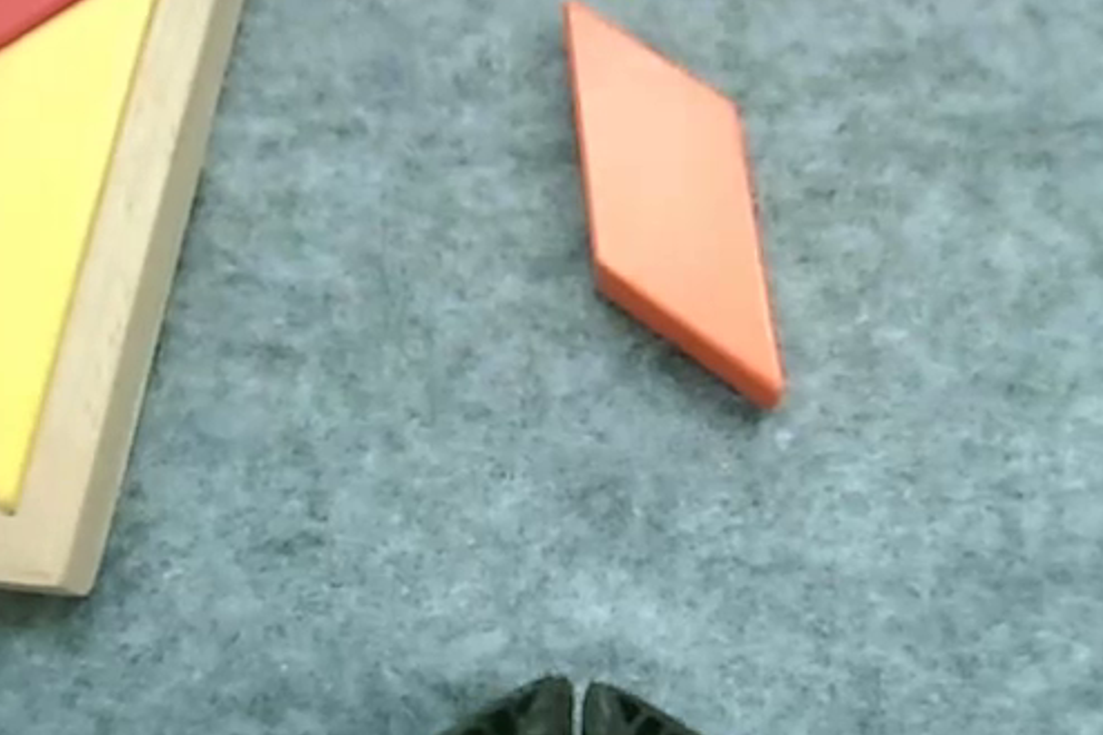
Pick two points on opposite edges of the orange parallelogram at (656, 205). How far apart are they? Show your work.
True span: about 2.6 cm
Endpoints: (589, 217), (754, 190)
Span in pixels = sqrt((754 - 589)^2 + (217 - 190)^2) = 167 px
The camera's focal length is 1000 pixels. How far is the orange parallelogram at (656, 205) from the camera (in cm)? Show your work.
Depth = focal length * true span / span in pixels = 1000 * 2.6 / 167 = 15.6 cm
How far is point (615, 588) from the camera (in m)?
0.147
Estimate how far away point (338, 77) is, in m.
0.172
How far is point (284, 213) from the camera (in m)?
0.166
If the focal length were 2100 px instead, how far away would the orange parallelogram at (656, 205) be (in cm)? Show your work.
Depth = focal length * true span / span in pixels = 2100 * 2.6 / 167 = 32.7 cm
